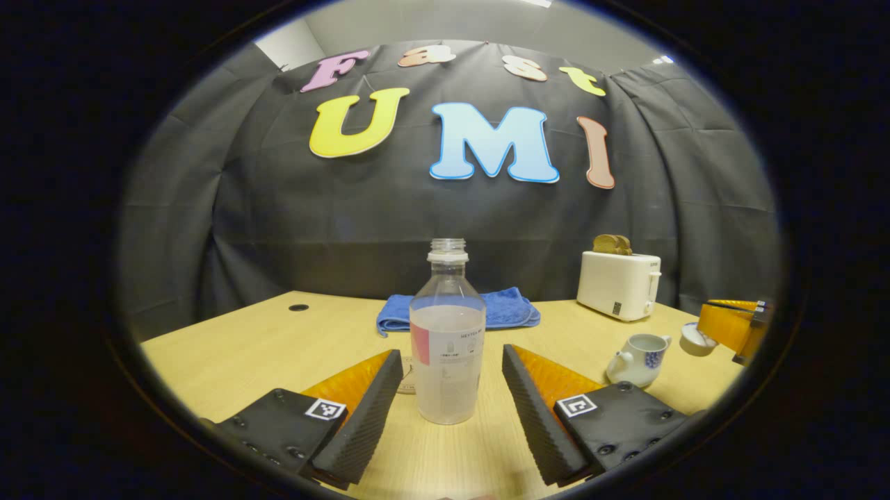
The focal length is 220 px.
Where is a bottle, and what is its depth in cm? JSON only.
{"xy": [446, 307], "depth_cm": 15.4}
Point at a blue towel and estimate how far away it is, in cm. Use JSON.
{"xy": [511, 313], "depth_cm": 45.8}
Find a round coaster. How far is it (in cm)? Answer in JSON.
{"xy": [406, 386], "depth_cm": 23.8}
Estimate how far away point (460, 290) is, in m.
0.163
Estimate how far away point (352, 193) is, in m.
0.583
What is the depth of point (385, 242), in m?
0.596
